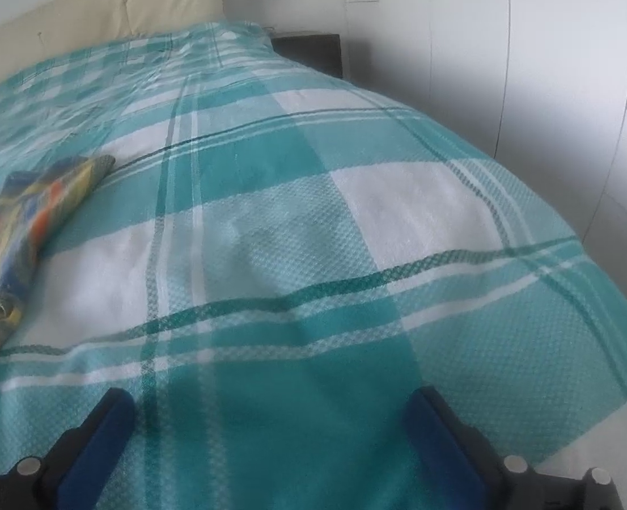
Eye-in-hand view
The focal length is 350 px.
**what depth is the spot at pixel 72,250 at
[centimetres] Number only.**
17

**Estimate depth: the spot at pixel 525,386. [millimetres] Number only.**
99

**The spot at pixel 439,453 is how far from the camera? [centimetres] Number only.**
8

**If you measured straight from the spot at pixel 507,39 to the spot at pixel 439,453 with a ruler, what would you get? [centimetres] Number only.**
105

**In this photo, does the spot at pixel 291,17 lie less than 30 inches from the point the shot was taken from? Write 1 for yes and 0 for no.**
0

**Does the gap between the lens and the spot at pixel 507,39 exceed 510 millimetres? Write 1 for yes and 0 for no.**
1

